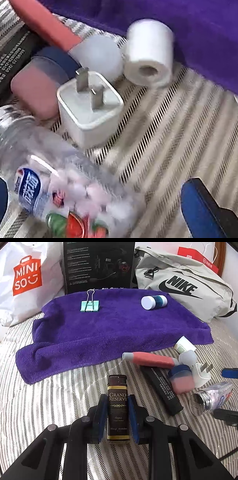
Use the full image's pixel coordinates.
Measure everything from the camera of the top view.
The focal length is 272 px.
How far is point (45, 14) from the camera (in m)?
0.171
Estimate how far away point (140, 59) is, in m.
0.148
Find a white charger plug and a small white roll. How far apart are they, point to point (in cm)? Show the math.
White charger plug: pixel (89, 109), depth ≈ 12.8 cm
Small white roll: pixel (149, 58), depth ≈ 14.6 cm
Gap across the image ≈ 4.3 cm
Depth gap = 14.6 − 12.8 = 1.8 cm
Distance = √(gap across the image² + depth gap²) = √(4.3² + 1.8²) = 4.7 cm
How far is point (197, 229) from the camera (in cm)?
8.4
